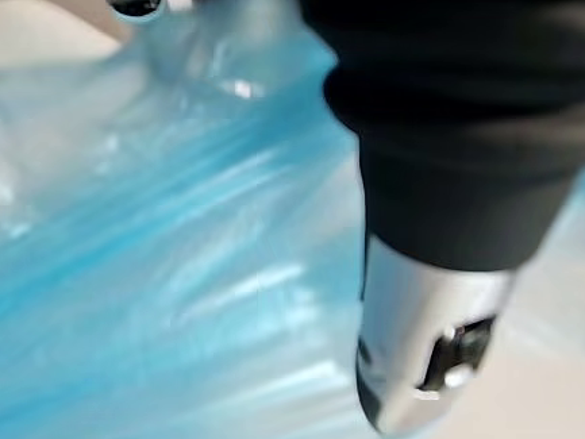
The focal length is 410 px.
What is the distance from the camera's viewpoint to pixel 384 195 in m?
0.092

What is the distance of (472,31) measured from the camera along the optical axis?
66 mm

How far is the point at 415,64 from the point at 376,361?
0.093 m

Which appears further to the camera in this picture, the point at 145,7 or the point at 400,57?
the point at 145,7

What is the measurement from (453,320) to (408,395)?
0.035 meters

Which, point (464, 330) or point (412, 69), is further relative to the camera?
point (464, 330)

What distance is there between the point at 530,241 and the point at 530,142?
0.027 metres

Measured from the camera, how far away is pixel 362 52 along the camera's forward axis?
0.075 metres

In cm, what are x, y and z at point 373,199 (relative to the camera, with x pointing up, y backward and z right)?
(0.5, -9.6, 1.9)

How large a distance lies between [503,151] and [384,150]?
0.82 inches

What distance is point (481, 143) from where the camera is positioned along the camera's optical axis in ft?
0.248

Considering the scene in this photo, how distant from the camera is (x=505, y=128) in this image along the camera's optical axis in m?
0.074

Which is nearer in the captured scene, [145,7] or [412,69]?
[412,69]

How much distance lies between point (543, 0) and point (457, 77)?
0.61 inches

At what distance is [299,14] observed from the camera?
0.078 m

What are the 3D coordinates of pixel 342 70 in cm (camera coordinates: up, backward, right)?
(3.1, -8.3, 1.0)

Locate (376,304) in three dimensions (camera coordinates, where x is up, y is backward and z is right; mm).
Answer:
(-24, -118, 24)

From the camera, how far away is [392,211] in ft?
0.306

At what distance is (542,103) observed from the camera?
74 millimetres

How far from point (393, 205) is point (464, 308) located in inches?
1.39

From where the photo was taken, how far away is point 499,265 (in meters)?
0.097
